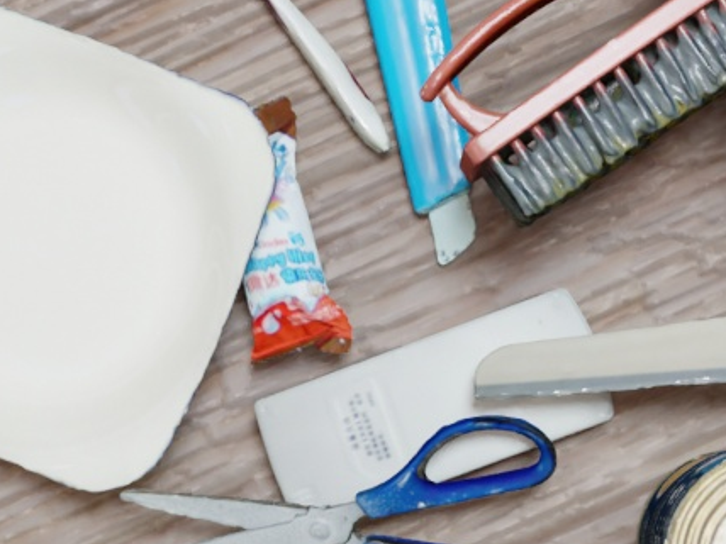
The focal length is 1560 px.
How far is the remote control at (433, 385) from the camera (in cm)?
60.8
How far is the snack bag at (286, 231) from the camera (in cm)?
61.1
